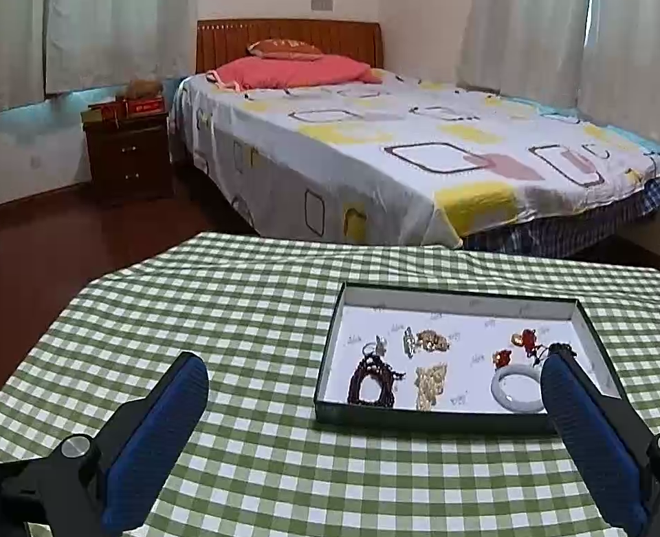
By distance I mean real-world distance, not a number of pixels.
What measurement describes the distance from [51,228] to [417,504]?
87.32 inches

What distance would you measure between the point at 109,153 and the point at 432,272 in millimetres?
1905

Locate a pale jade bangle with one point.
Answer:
(517, 388)

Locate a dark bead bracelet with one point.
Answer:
[372,381]

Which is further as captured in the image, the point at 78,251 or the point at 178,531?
the point at 78,251

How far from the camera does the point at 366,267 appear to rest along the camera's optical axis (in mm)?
654

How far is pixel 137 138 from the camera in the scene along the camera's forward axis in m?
1.97

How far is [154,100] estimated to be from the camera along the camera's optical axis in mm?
1961

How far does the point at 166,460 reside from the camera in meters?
0.09

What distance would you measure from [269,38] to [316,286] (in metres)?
2.34

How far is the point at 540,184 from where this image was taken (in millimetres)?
898

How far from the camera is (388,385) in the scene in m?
0.44

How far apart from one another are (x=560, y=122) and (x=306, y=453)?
181.5cm

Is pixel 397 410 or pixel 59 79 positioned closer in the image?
pixel 397 410

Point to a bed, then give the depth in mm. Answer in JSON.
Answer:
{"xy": [409, 154], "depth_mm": 965}

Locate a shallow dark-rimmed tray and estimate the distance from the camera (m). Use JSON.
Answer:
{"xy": [438, 419], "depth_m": 0.373}

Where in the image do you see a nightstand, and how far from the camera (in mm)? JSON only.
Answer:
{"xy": [128, 154], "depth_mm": 1979}

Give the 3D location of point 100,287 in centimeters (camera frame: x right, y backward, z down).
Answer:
(-35.8, -58.8, 3.4)

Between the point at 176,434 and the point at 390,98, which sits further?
the point at 390,98

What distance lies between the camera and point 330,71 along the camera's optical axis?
219.5cm

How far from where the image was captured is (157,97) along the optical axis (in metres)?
1.98

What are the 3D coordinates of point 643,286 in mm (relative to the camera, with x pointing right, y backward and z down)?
(582, -635, 43)
